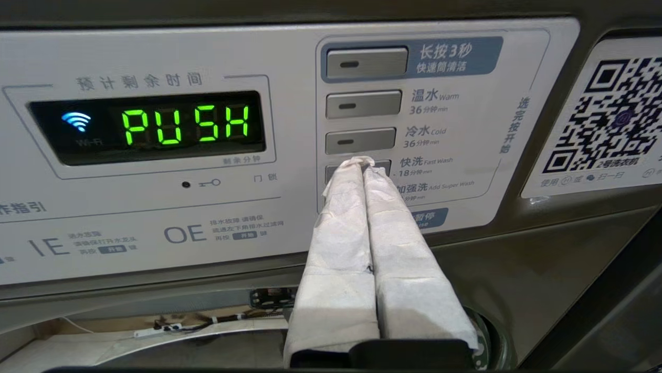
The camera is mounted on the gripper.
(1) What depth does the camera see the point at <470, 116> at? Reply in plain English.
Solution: Close to 5.1 inches.
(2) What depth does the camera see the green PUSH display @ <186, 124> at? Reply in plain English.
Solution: Close to 4.4 inches.
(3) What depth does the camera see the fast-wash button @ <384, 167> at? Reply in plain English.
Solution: Close to 5.3 inches.
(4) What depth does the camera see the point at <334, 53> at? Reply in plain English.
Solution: Close to 4.0 inches.
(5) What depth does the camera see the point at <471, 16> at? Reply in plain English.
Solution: Close to 4.1 inches.
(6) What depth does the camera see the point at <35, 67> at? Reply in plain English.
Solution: Close to 3.7 inches.
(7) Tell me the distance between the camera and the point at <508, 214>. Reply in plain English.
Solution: 7.3 inches.
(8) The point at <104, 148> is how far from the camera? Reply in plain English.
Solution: Roughly 4.5 inches.
